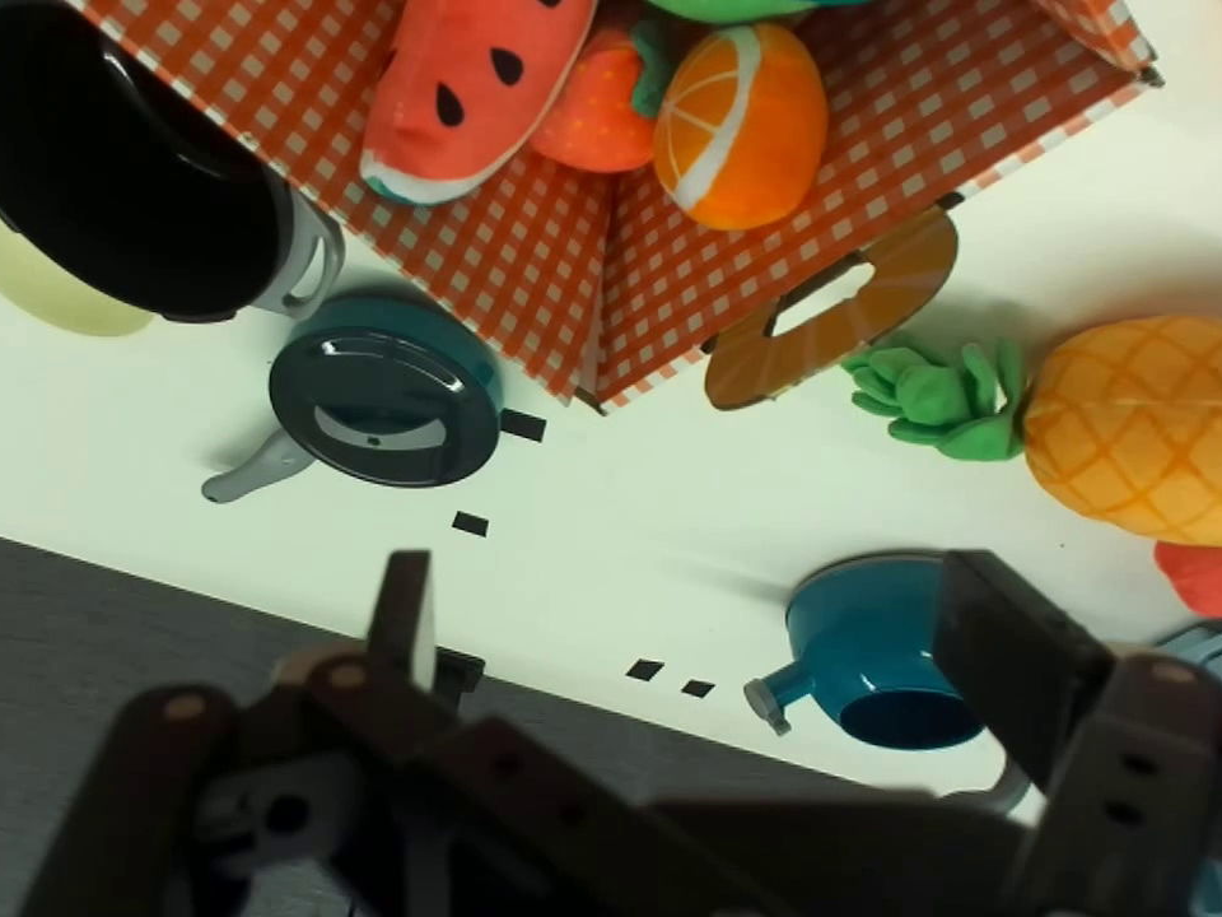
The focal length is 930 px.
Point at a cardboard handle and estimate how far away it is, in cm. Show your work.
Pixel: (764, 361)
Opposite edges: (706, 389), (956, 242)
Size in the image = √((956 - 706)² + (389 - 242)²) = 290 px
Real size ≈ 7.6 cm
Distance = focal length · real size / size in the image = 930 · 7.6 / 290 = 24.4 cm
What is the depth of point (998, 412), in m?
0.365
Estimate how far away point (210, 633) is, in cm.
105.2
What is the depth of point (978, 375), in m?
0.359
